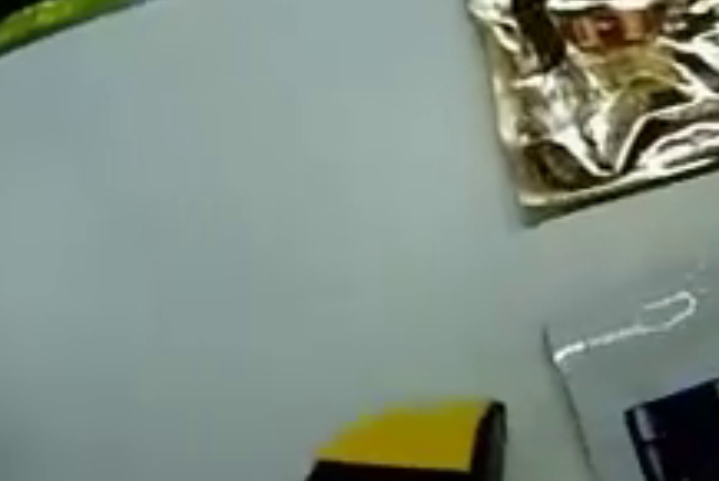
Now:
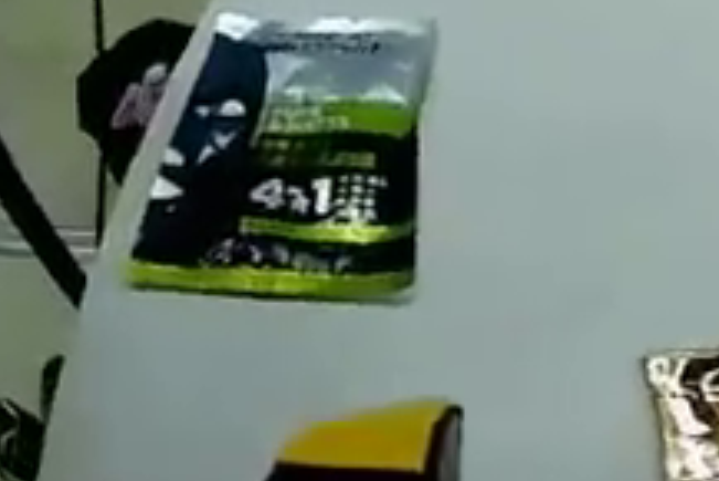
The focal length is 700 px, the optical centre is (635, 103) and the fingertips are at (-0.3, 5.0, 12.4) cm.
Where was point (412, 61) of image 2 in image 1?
out of view
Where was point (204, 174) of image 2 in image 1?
out of view
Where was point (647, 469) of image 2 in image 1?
[479, 136]
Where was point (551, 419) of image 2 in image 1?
[357, 99]
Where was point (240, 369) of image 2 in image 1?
[14, 131]
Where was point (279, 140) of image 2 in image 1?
out of view
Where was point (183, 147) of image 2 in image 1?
out of view
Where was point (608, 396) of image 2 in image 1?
[427, 51]
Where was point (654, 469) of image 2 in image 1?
[487, 134]
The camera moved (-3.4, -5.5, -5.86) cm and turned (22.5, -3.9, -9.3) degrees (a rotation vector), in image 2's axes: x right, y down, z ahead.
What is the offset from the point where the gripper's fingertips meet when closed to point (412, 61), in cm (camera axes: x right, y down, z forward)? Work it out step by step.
Same point in image 1: out of view, so can't triangulate
Depth ≈ 31.9 cm
Right of the camera ≈ -10.5 cm
Down from the camera ≈ -2.0 cm
From the fingertips = (right, down, depth) − fingertips = (-10.5, -2.0, 31.9) − (-0.3, 5.0, 12.4) = (-10.2, -7.0, 19.5) cm
Between the fingers? no
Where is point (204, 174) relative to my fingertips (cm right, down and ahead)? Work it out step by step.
Same point in image 1: out of view, so can't triangulate
Depth ≈ 25.0 cm
Right of the camera ≈ -17.9 cm
Down from the camera ≈ 2.9 cm
From the fingertips = (right, down, depth) − fingertips = (-17.9, 2.9, 25.0) − (-0.3, 5.0, 12.4) = (-17.6, -2.1, 12.6) cm
Between the fingers? no
